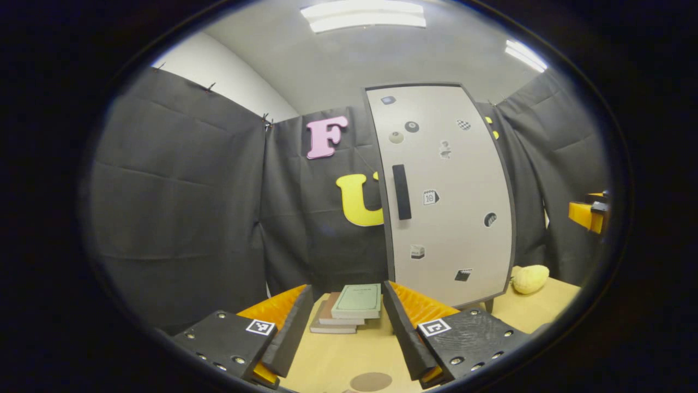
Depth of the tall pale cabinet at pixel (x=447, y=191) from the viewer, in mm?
396 mm
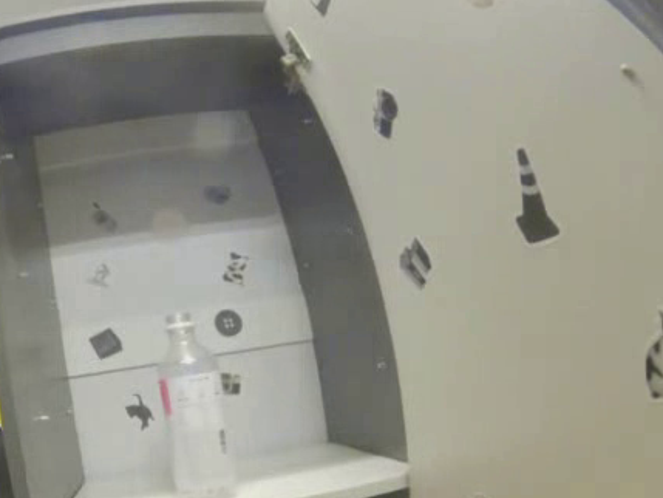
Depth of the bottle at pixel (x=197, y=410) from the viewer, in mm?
431 mm
